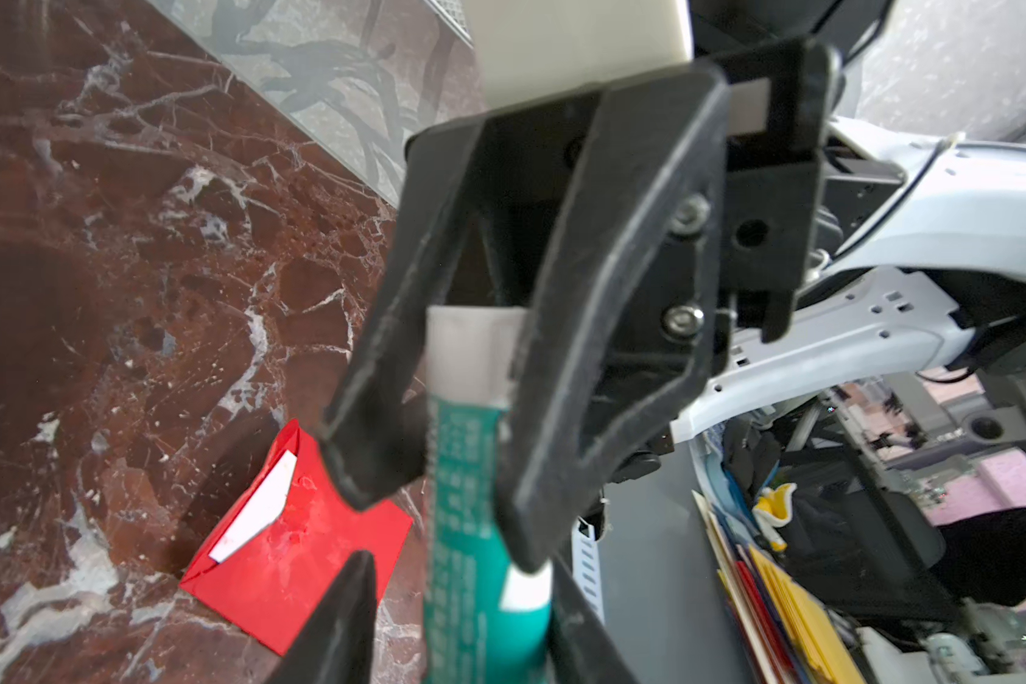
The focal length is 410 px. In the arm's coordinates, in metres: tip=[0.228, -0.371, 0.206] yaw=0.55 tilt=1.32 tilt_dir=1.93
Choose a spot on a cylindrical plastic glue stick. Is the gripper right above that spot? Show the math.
Cylindrical plastic glue stick: pixel (505, 648)
Going straight down, the gripper lands at: (452, 570)
Gap right in the picture ≈ -0.007 m (measured parallel to the ground, though from here the point appears right of the landing spot)
Gap up in the picture ≈ -0.018 m
Picture right, in the arm's axes = (cos(yaw), sin(yaw)) = (cos(0.55), sin(0.55)) = (0.853, 0.523)
Picture up, in the arm's axes = (-sin(yaw), cos(yaw)) = (-0.523, 0.853)
Move = gap right * picture right + gap up * picture up = -0.007 * (0.853, 0.523) + (-0.018) * (-0.523, 0.853) = (0.003, -0.019) m
Target = tip + move = (0.228, -0.371) + (0.003, -0.019) = (0.231, -0.390) m
Distance to move = sqrt(0.003^2 + (-0.019)^2) = 0.019 m
Lined up (within 0.02 m)? 0.019 < 0.02, so yes
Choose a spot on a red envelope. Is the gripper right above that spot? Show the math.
Red envelope: pixel (266, 588)
Going straight down, the gripper lands at: (452, 570)
Gap right in the picture ≈ 0.006 m (measured parallel to the ground, though from here the point appears left of the landing spot)
Gap up in the picture ≈ 0.041 m (measured parallel to the ground, though from here the point appears below the landing spot)
Picture right, in the arm's axes = (cos(yaw), sin(yaw)) = (cos(0.55), sin(0.55)) = (0.853, 0.523)
Picture up, in the arm's axes = (-sin(yaw), cos(yaw)) = (-0.523, 0.853)
Move = gap right * picture right + gap up * picture up = 0.006 * (0.853, 0.523) + 0.041 * (-0.523, 0.853) = (-0.016, 0.038) m
Target = tip + move = (0.228, -0.371) + (-0.016, 0.038) = (0.212, -0.333) m
Distance to move = sqrt((-0.016)^2 + 0.038^2) = 0.041 m
Lined up (within 0.02 m)? 0.041 >= 0.02, so no
